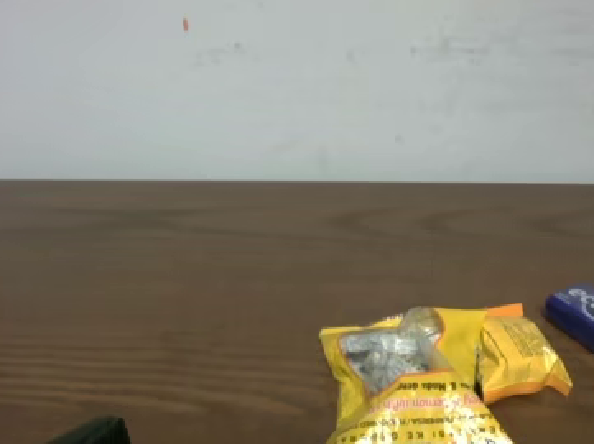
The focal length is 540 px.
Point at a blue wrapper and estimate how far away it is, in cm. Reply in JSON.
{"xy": [593, 316], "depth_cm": 35.9}
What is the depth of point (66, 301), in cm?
41.3
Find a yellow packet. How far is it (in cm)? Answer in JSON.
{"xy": [520, 364], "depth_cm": 31.7}
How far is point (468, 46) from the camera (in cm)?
54.1
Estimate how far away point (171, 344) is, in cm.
37.2
